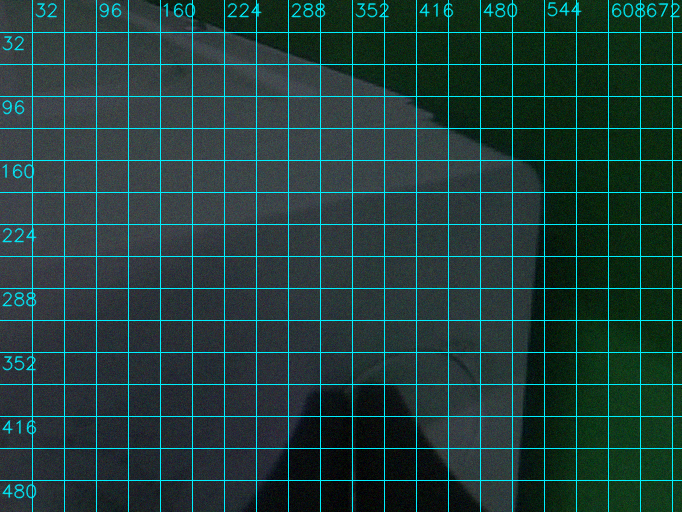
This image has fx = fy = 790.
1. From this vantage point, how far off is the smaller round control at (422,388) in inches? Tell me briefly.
Roughly 5.0 in.
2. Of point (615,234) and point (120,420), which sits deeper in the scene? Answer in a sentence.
Point (615,234), it's more distant.
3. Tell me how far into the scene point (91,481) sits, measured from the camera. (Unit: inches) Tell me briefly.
4.1 in or so.
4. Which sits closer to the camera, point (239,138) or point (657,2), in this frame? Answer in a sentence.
Point (657,2) is the nearer one.
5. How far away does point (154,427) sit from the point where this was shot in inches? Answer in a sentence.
Point (154,427) sits about 4.1 in away.
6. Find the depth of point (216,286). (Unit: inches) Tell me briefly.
Somewhere near 4.1 in.
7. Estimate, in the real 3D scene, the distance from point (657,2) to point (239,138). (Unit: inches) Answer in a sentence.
It comes to 2.7 in.
